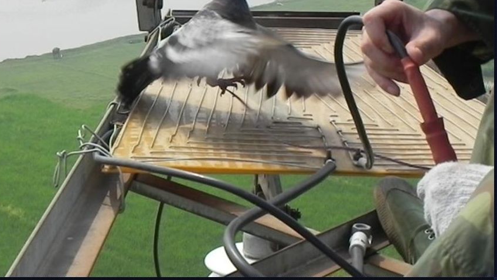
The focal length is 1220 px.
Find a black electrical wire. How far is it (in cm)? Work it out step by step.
Pixel: (347, 87)
Edge pixels: (340, 23), (367, 168)
Apparent size = √((367 - 340)² + (168 - 23)²) = 147 px
Physical size ≈ 21.9 cm
Depth = focal length · physical size / apparent size = 1220 · 21.9 / 147 = 181.8 cm
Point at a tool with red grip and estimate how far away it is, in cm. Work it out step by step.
Pixel: (424, 105)
Edge pixels: (388, 30), (448, 159)
Apparent size = √((448 - 388)² + (159 - 30)²) = 142 px
Physical size ≈ 19.3 cm
Depth = focal length · physical size / apparent size = 1220 · 19.3 / 142 = 165.8 cm
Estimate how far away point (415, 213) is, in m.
1.884
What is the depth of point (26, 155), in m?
2.836
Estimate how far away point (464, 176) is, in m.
1.515
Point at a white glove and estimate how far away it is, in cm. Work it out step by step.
Pixel: (448, 191)
Edge pixels: (426, 220), (470, 164)
Apparent size = √((470 - 426)² + (220 - 164)²) = 71 px
Physical size ≈ 8.9 cm
Depth = focal length · physical size / apparent size = 1220 · 8.9 / 71 = 152.9 cm
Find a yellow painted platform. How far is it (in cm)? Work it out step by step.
Pixel: (288, 124)
Edge pixels: (122, 130), (480, 114)
Apparent size = √((480 - 122)² + (130 - 114)²) = 358 px
Physical size ≈ 65.4 cm
Depth = focal length · physical size / apparent size = 1220 · 65.4 / 358 = 222.9 cm
